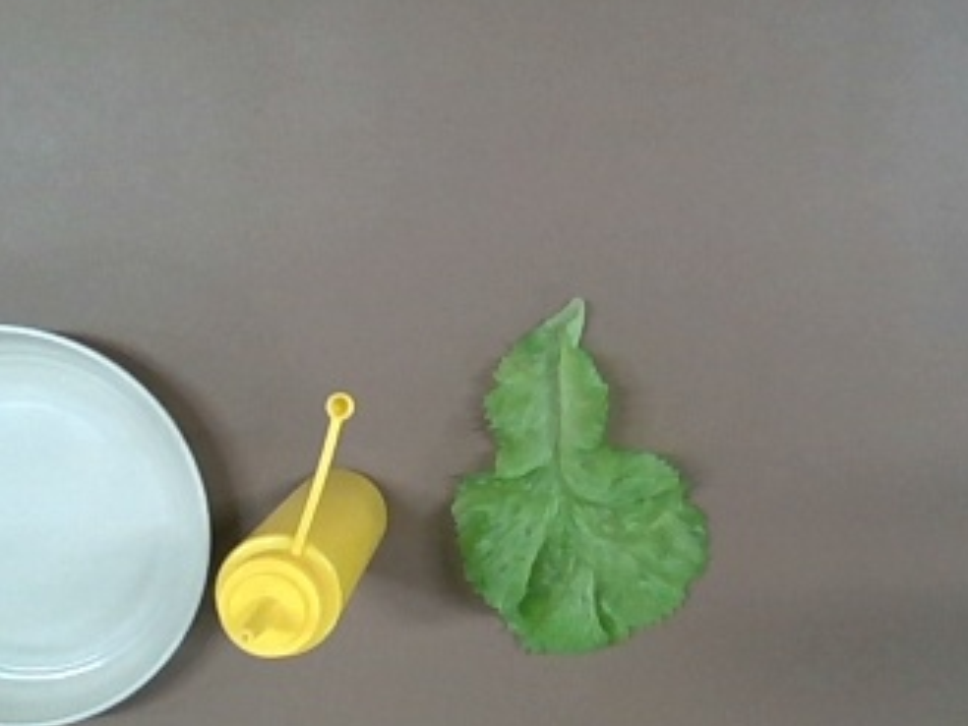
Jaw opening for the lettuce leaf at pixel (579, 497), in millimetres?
Approximately 98 mm
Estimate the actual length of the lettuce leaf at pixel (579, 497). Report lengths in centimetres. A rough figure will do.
Approximately 14 cm
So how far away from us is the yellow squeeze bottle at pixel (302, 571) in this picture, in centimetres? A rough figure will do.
Approximately 42 cm
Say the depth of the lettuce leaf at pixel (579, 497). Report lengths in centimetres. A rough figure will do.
Approximately 54 cm
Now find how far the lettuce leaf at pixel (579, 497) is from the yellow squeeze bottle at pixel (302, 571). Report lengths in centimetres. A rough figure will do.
Approximately 17 cm
